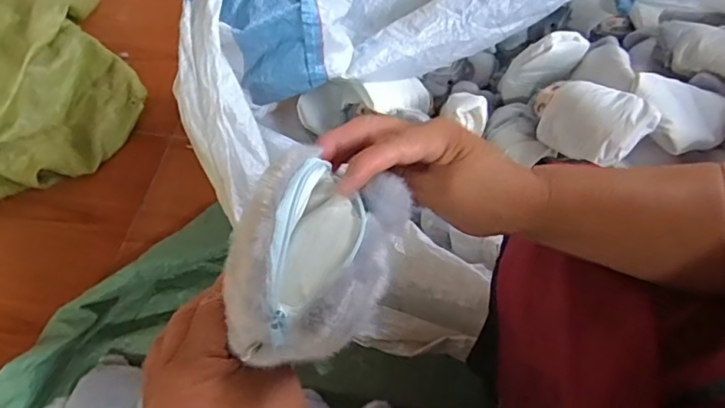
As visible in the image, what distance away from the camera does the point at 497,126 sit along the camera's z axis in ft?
2.613

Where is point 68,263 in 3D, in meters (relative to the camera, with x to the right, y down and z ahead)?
(-0.499, 0.101, 0.884)

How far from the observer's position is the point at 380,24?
85.7 cm

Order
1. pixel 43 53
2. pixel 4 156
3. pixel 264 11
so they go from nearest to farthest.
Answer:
pixel 264 11, pixel 4 156, pixel 43 53

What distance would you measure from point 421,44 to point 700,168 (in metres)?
0.482

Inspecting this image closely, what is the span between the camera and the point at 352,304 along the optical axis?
0.798 ft

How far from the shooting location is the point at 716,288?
1.163 ft

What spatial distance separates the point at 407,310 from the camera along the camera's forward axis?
2.367 feet

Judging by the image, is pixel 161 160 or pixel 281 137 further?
pixel 161 160

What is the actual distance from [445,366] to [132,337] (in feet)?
1.516

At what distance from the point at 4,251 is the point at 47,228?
0.245 feet

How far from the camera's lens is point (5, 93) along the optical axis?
934 millimetres

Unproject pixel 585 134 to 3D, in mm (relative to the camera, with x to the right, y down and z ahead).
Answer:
(282, -88, 661)

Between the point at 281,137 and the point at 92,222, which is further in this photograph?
the point at 92,222

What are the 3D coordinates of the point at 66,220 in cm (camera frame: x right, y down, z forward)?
(-52.5, 2.9, 92.4)

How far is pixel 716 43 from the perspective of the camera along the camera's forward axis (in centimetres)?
76.6

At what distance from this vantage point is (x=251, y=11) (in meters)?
0.676

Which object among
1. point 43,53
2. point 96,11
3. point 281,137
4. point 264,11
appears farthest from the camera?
point 96,11

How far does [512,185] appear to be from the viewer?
331 mm

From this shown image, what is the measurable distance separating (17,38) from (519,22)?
35.54 inches

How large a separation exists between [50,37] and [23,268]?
1.440 feet

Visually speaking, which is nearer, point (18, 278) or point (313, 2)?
point (313, 2)

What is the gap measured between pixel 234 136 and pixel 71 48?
59.2 centimetres
